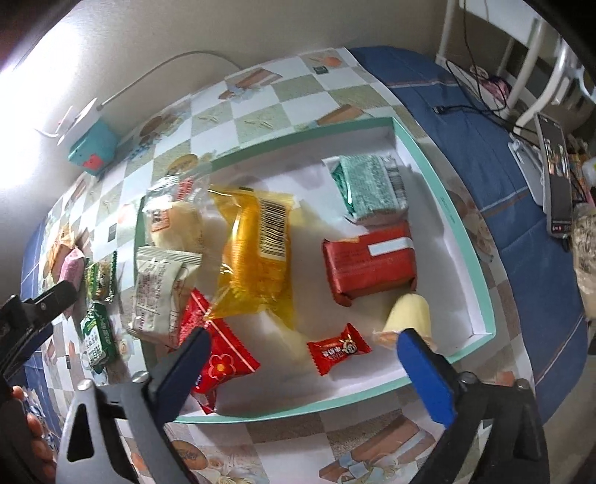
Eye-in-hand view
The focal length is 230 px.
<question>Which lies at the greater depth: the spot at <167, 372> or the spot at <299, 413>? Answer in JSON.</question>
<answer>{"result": "spot at <299, 413>"}</answer>
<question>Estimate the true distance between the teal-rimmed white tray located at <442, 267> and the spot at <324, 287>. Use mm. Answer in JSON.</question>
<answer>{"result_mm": 107}</answer>
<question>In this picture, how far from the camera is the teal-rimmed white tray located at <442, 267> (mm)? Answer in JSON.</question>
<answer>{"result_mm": 175}</answer>
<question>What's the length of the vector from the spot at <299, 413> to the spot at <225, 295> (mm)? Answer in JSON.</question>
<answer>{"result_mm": 96}</answer>
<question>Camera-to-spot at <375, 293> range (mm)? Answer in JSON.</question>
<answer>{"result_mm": 166}</answer>
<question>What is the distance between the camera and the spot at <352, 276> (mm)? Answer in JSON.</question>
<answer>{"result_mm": 156}</answer>
